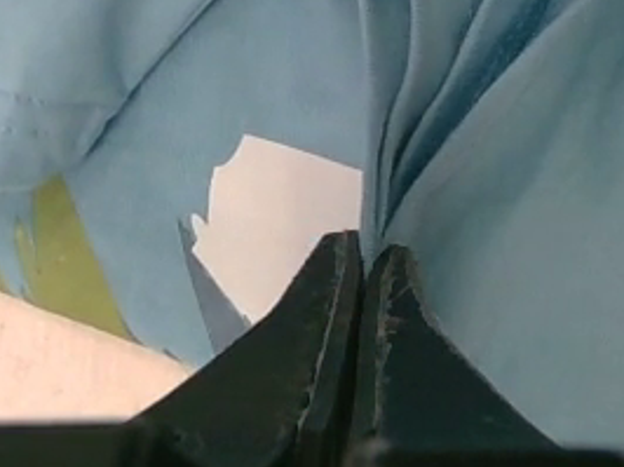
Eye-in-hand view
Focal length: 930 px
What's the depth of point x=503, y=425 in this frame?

7.8 centimeters

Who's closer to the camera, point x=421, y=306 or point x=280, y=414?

point x=280, y=414

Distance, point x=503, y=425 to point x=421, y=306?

3.5 centimeters

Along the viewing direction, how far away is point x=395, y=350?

9.7 centimeters

